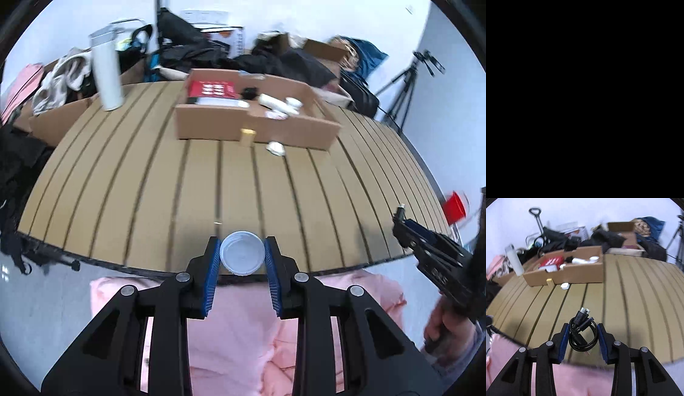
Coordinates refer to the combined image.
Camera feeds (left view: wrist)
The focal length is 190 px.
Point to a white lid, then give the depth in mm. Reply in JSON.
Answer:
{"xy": [242, 256], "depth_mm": 115}

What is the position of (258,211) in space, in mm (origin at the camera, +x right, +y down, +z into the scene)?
(23, 22, 254)

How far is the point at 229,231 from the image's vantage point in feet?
0.760

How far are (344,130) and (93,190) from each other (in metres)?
0.581

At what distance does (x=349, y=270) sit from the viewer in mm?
220

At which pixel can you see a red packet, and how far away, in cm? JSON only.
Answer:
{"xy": [212, 88], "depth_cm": 37.6}

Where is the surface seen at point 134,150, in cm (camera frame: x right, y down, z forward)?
(-19.0, -7.9, 28.8)

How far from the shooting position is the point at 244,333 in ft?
0.522

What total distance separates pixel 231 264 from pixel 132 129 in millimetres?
346

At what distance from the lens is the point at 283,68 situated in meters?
0.468

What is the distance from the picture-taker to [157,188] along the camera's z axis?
9.94 inches

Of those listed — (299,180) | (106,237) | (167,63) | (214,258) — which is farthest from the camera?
(167,63)

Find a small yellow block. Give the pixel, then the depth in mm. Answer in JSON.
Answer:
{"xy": [248, 137], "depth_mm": 309}

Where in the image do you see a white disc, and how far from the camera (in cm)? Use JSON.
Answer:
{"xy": [276, 149], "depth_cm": 32.3}

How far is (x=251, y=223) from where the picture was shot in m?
0.242

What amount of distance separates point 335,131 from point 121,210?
391mm

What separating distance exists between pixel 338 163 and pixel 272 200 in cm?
18.8

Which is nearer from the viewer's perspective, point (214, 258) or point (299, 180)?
point (214, 258)

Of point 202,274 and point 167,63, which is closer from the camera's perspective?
point 202,274

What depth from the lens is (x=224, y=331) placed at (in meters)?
0.158

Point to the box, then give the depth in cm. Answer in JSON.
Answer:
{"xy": [212, 128], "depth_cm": 30.2}

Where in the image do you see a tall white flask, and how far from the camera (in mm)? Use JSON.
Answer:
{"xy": [107, 73], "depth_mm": 275}

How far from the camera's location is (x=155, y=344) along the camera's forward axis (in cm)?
4.0
